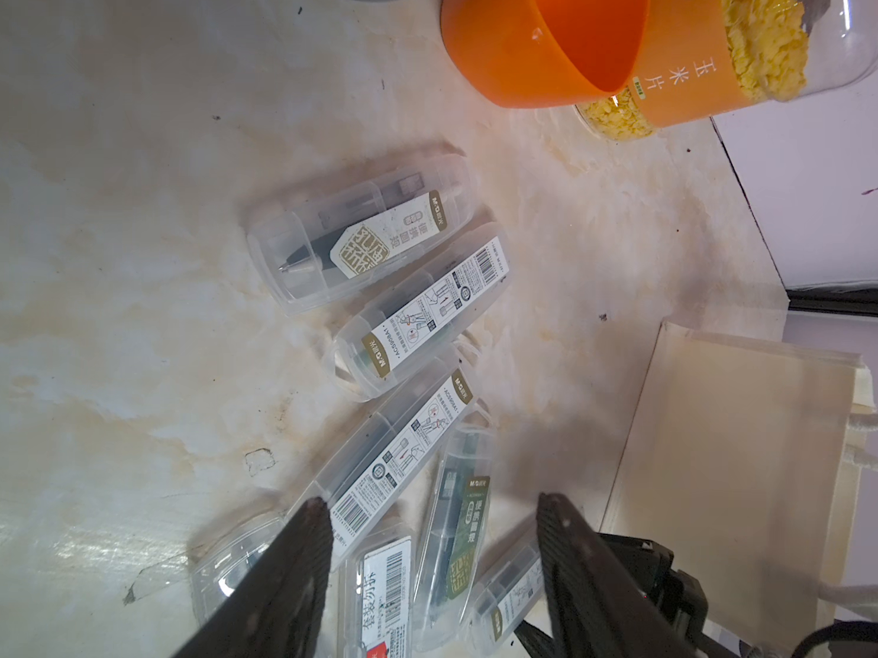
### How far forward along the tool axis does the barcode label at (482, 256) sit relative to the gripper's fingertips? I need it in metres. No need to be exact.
About 0.17 m, forward only.

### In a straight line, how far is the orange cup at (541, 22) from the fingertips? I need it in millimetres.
197 mm.

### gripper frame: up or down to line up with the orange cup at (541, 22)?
Go up.

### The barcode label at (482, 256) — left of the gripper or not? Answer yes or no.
no

